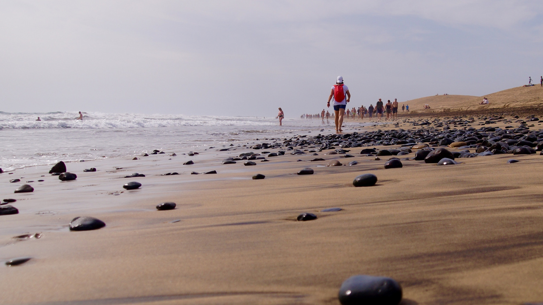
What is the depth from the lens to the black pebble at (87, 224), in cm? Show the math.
Edges: (69, 225), (105, 222)
True size across the line of sight ≈ 18.8 cm
Size in pixels = sqrt((105 - 69)^2 + (225 - 222)^2) = 36 px
Focal length ≈ 450 px
Depth = focal length * true size / size in pixels = 450 * 18.8 / 36 = 235.0 cm
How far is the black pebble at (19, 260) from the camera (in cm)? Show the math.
Edges: (5, 263), (31, 258)
True size across the line of sight ≈ 10.7 cm
Size in pixels = sqrt((31 - 5)^2 + (263 - 258)^2) = 26 px
Depth = focal length * true size / size in pixels = 450 * 10.7 / 26 = 185.2 cm
